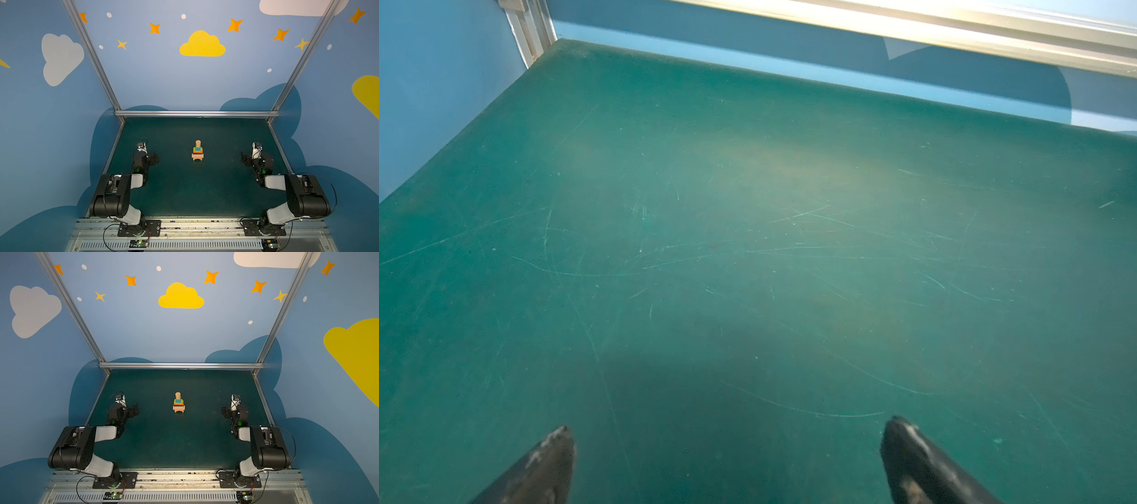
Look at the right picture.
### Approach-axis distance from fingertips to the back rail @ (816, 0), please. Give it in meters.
~0.273 m

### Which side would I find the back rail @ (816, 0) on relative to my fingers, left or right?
right

